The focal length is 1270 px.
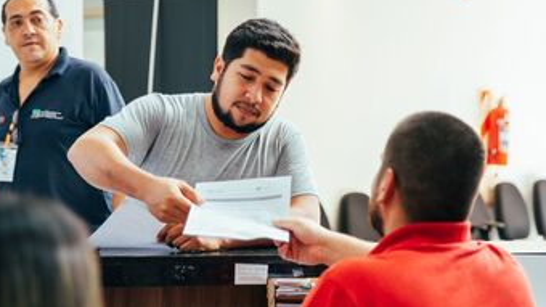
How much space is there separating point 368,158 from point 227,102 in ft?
20.7

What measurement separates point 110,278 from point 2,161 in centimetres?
225

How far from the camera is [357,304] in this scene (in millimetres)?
2099

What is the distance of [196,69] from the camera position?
7123 millimetres

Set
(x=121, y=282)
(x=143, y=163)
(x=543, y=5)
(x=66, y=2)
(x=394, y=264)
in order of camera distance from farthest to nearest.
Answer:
(x=543, y=5) > (x=66, y=2) > (x=143, y=163) > (x=121, y=282) > (x=394, y=264)

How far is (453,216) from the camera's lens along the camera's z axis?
2.23 metres

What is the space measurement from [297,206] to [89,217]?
1798 mm

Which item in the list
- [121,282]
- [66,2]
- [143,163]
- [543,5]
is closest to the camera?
[121,282]

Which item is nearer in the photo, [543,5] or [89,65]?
[89,65]

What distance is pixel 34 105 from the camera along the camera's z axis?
16.5 feet

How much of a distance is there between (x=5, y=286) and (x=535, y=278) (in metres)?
2.37

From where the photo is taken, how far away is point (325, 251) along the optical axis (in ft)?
9.14

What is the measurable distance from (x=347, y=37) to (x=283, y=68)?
611 centimetres

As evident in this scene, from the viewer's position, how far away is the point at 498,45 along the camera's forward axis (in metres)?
10.8

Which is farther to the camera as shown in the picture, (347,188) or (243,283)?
(347,188)

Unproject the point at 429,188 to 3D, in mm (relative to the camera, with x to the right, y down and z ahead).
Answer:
(271, 61, 2214)

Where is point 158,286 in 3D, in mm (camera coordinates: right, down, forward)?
(-282, 327, 3117)

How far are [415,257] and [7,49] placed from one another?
4.97 m

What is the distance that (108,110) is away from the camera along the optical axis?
4968 millimetres

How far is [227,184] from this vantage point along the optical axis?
9.70 feet

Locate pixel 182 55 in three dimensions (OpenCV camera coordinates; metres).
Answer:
(-0.52, -0.56, 7.21)

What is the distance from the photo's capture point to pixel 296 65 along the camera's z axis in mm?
3435

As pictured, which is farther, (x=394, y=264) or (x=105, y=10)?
(x=105, y=10)
